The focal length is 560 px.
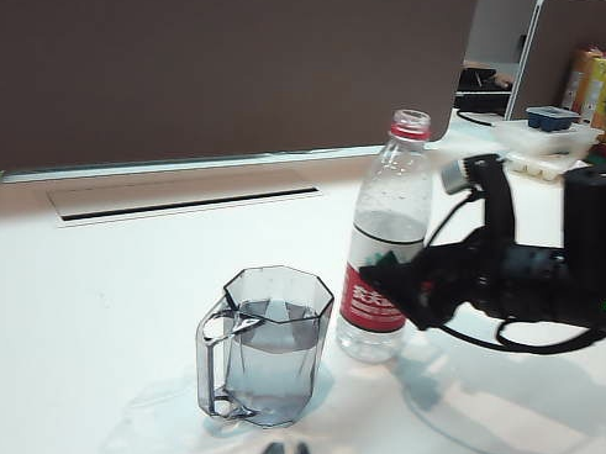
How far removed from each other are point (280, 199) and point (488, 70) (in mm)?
1191

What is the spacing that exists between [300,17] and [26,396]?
679 millimetres

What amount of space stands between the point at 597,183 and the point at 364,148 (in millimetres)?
789

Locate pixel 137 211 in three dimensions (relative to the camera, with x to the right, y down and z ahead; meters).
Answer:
(-0.221, -0.020, 0.771)

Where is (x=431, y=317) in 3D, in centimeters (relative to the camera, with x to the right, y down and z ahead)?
(10.4, 7.4, 44.7)

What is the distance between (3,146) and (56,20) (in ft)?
0.593

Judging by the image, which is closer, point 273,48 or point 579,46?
point 273,48

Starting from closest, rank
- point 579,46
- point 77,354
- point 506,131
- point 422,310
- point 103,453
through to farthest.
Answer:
point 103,453, point 422,310, point 77,354, point 506,131, point 579,46

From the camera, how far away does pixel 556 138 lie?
1132mm

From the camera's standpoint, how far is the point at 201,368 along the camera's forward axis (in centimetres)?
40.0

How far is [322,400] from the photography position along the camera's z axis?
18.45 inches

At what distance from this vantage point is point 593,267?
1.234 ft

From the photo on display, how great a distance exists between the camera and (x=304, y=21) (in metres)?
0.906

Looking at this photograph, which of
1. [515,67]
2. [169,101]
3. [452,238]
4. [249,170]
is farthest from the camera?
[515,67]

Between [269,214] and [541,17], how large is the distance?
31.99 inches

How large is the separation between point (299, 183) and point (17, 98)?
1.359ft

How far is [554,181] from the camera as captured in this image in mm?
1109

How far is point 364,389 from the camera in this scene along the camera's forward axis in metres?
0.485

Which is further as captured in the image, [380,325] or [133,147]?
[133,147]

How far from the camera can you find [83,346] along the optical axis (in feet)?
1.659

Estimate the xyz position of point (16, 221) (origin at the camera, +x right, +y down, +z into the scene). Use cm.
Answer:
(-34.4, -0.6, 70.7)

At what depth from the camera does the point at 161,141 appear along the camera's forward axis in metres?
0.888

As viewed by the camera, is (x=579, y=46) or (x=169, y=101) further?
(x=579, y=46)
